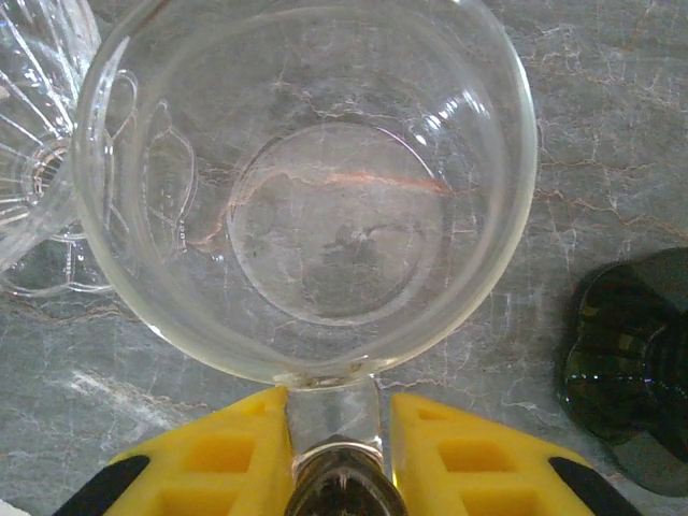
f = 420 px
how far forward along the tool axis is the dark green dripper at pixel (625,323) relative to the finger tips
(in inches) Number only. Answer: 2.2
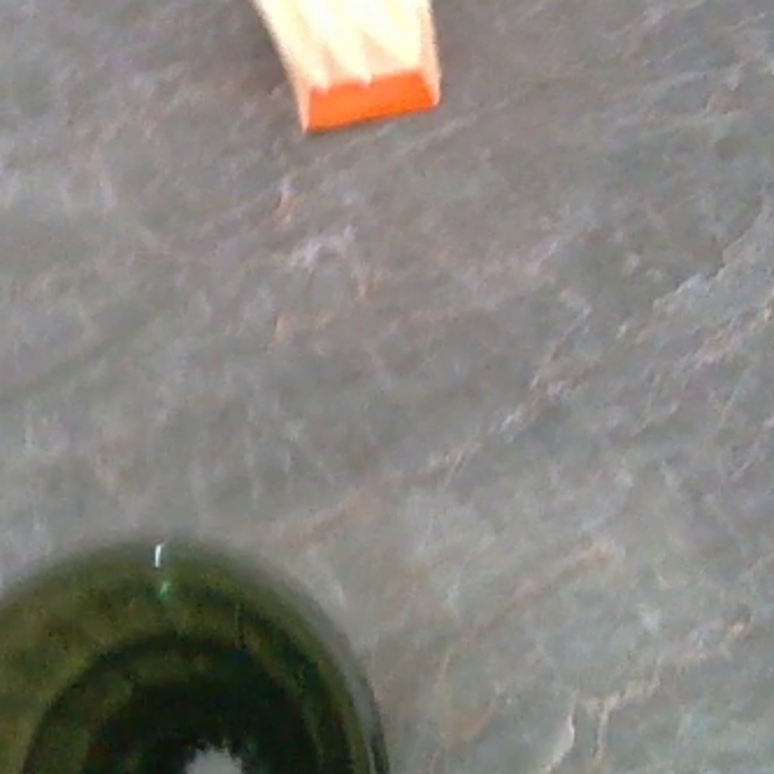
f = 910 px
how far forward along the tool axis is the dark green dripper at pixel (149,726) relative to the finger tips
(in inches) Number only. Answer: 4.4
